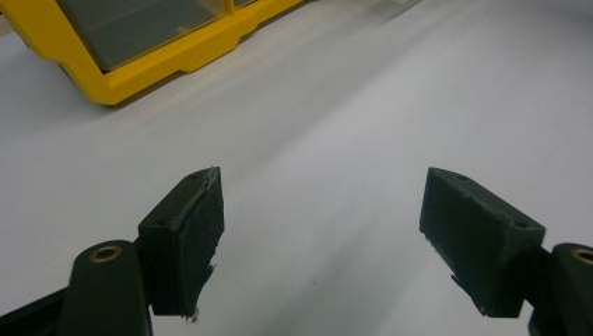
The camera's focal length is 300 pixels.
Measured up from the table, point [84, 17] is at 6.8 cm.
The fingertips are 7.8 cm off the table.
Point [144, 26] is 4.4 cm above the table.
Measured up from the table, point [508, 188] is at 0.0 cm.
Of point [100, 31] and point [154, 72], point [154, 72] is lower.
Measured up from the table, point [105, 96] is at 2.0 cm.
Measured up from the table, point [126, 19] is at 5.4 cm.
